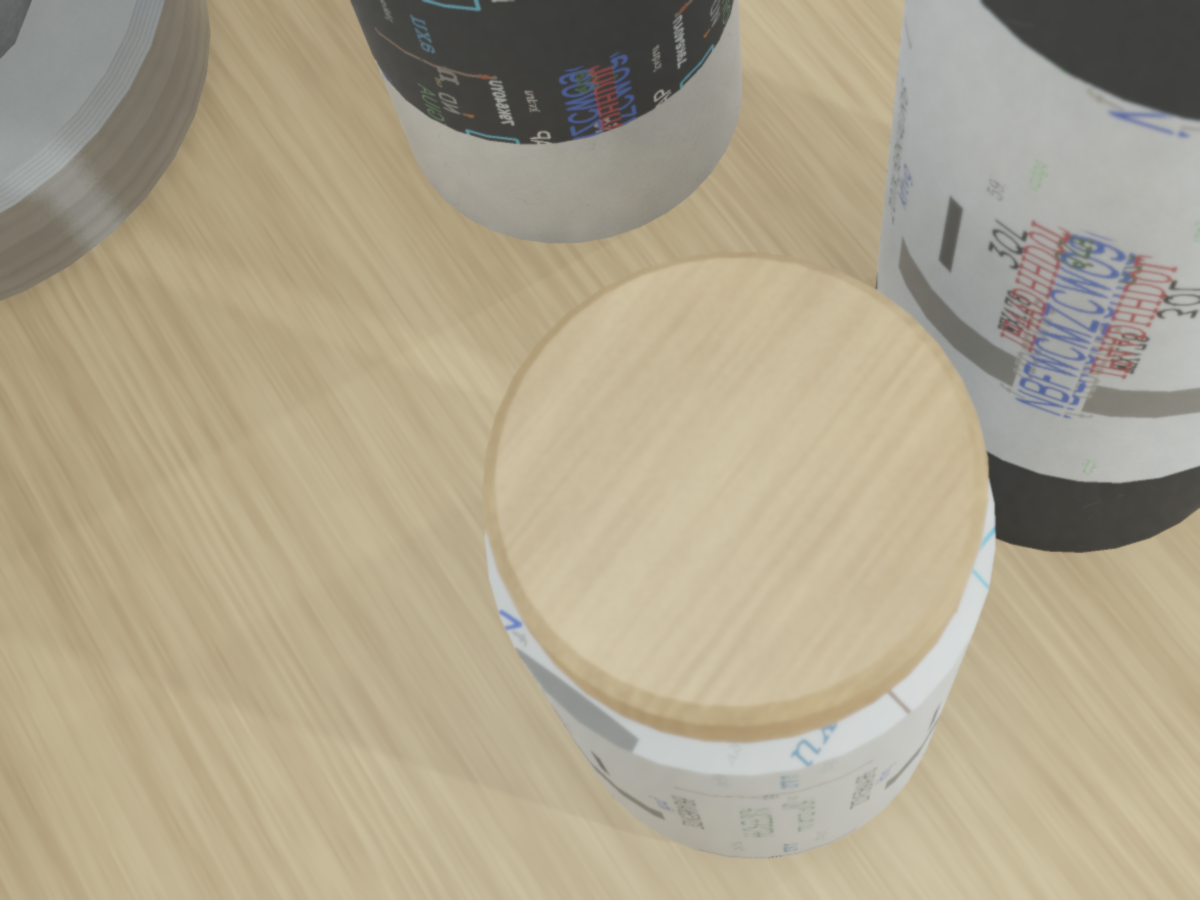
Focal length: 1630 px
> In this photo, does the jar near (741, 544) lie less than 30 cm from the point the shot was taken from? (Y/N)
Y
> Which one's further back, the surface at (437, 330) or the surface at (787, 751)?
the surface at (437, 330)
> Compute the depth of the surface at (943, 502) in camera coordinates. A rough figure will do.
about 20 cm
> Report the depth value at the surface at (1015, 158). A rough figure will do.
about 20 cm
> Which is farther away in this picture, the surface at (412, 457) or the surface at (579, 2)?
the surface at (412, 457)
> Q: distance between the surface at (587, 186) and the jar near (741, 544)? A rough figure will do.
about 14 cm
